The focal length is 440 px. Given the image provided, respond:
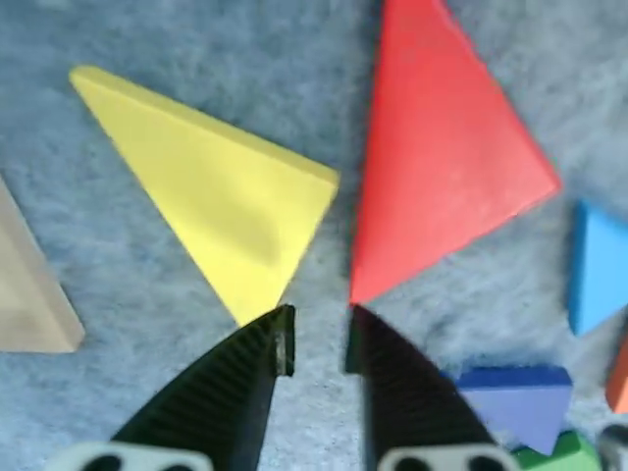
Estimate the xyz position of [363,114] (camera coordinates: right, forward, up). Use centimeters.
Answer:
(1.0, 11.2, 3.1)

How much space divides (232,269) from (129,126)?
4.9cm

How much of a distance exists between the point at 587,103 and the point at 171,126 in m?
0.102

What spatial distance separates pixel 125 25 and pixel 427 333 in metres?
0.128

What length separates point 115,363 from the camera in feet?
0.594

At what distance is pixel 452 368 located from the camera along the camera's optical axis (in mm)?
163

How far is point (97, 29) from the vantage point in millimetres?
107

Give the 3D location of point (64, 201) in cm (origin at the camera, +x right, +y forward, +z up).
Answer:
(-8.1, 13.7, 1.1)

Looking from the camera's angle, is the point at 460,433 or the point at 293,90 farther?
the point at 293,90

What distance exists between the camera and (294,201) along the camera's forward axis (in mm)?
119

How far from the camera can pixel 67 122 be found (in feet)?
0.400

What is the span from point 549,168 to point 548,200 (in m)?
0.015

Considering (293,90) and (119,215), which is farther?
(119,215)

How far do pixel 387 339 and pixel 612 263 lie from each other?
0.216 ft

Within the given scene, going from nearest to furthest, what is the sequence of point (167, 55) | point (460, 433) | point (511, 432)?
point (460, 433), point (167, 55), point (511, 432)

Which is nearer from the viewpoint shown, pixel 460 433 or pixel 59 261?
pixel 460 433

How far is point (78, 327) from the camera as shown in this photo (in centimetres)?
16.6

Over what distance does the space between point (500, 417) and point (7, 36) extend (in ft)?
0.630

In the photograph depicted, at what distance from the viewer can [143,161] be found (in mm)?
120

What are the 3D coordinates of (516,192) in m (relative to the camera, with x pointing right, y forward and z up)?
(0.048, 0.111, 0.011)

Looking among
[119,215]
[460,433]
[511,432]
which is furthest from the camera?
[511,432]

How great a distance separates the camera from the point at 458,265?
13.7 centimetres

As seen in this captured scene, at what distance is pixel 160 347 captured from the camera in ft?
0.567
